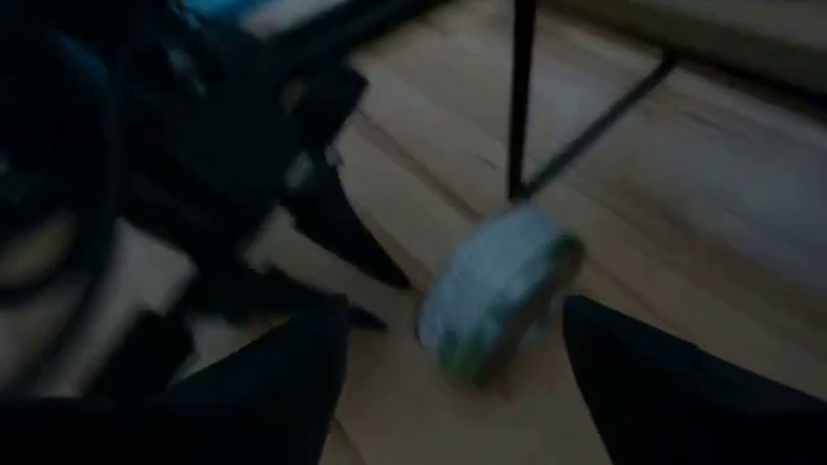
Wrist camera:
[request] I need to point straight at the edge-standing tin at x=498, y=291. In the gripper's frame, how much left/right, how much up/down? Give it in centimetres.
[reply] Aligning the claw with the edge-standing tin at x=498, y=291 in the end effector's frame takes 2.4 cm to the right and 2.9 cm down.
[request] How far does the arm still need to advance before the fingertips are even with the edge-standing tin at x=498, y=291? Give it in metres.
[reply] In the pointing direction, the distance still to close between the jaws and the edge-standing tin at x=498, y=291 is 0.063 m.
